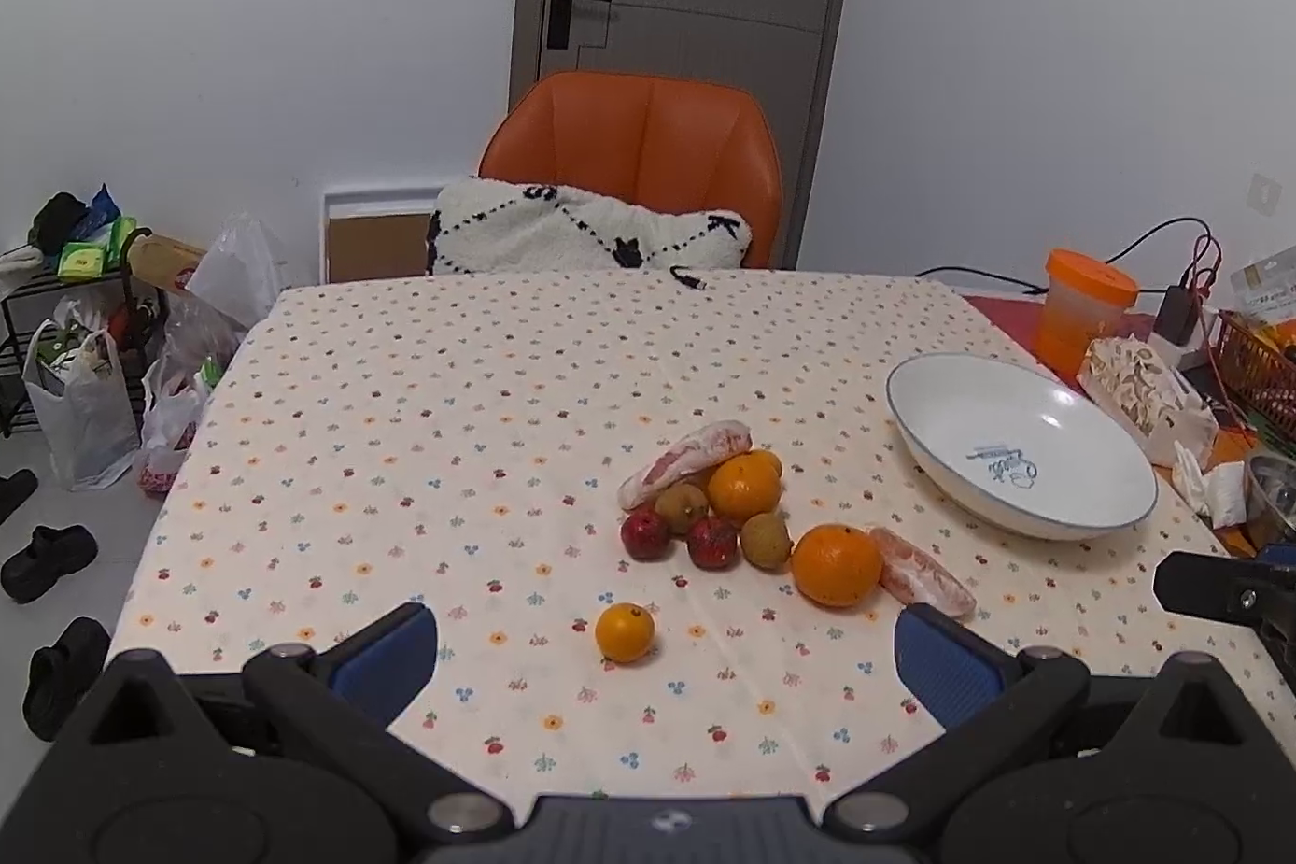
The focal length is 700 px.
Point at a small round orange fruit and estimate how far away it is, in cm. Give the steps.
Pixel: (626, 628)
Opposite edges: (625, 602), (625, 663)
Apparent size = 663 - 602 = 61 px
True size: about 2.6 cm
Distance from the camera = focal length * true size / apparent size = 700 * 2.6 / 61 = 29.8 cm
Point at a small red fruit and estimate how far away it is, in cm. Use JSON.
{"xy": [710, 539], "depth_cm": 33.7}
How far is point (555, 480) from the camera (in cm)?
38.9
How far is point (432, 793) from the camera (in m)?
0.06
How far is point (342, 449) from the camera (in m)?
0.39
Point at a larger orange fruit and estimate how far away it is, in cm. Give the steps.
Pixel: (834, 564)
Opposite edges: (793, 551), (878, 580)
Apparent size = sqrt((878 - 793)^2 + (580 - 551)^2) = 90 px
True size: about 4.4 cm
Distance from the camera = focal length * true size / apparent size = 700 * 4.4 / 90 = 34.2 cm
